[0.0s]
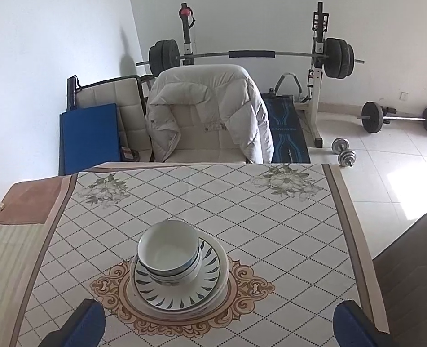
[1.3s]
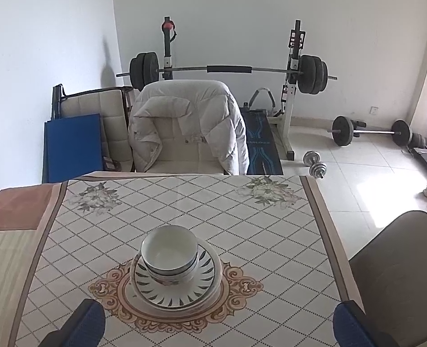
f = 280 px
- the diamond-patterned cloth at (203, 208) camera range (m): 0.79
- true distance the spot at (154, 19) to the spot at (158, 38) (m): 0.18
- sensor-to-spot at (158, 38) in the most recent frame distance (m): 2.21
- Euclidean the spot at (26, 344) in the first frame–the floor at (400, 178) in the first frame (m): 2.30
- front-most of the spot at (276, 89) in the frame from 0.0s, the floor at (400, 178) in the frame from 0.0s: floor at (400, 178) in the frame from 0.0s
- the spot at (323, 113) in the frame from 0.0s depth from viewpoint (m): 2.50
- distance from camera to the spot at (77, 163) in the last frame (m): 1.27
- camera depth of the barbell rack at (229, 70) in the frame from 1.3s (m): 2.04
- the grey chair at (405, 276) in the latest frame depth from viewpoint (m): 0.59
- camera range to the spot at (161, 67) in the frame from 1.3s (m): 2.16
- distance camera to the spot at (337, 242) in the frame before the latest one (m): 0.59
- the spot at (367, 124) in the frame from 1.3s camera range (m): 2.67
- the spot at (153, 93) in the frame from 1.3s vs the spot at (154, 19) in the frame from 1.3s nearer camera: spot at (153, 93) in the frame from 1.3s
